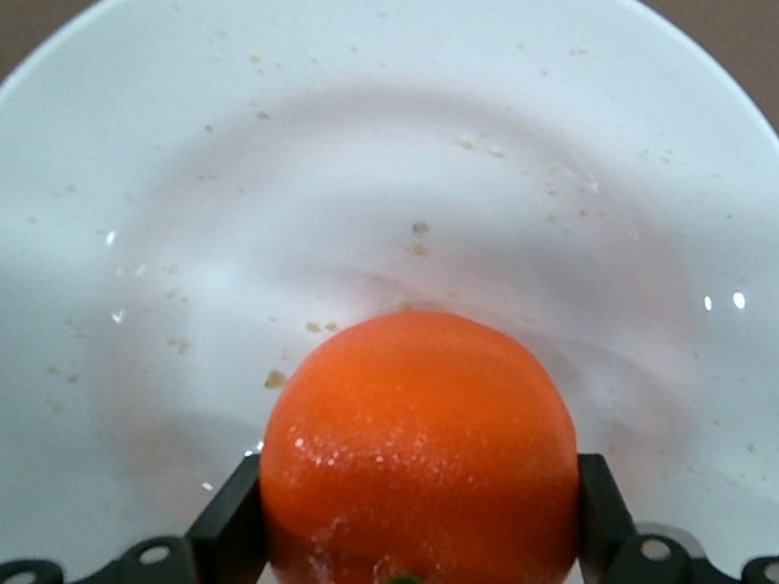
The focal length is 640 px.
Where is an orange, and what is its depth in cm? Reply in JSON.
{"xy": [420, 476], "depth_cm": 12.1}
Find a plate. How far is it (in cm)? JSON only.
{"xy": [304, 133], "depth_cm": 16.1}
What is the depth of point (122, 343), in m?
0.18
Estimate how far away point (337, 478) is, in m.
0.12
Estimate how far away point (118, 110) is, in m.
0.15
